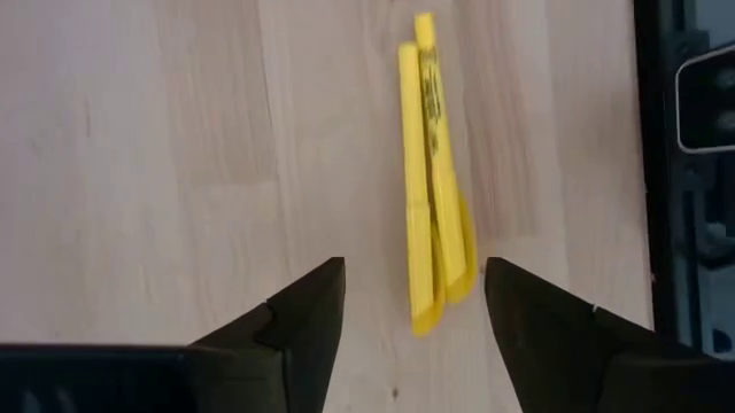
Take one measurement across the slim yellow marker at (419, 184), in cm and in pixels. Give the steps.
True size: about 13.9 cm
Edge pixels: (411, 42), (428, 331)
Size in the image = sqrt((428 - 411)^2 + (331 - 42)^2) = 289 px
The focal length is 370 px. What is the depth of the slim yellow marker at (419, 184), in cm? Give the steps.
Distance = focal length * true size / size in the image = 370 * 13.9 / 289 = 17.8 cm
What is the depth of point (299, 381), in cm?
7.0
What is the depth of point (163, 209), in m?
0.180
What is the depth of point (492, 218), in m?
0.195
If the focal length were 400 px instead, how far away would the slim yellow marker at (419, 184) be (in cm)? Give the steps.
Distance = focal length * true size / size in the image = 400 * 13.9 / 289 = 19.2 cm
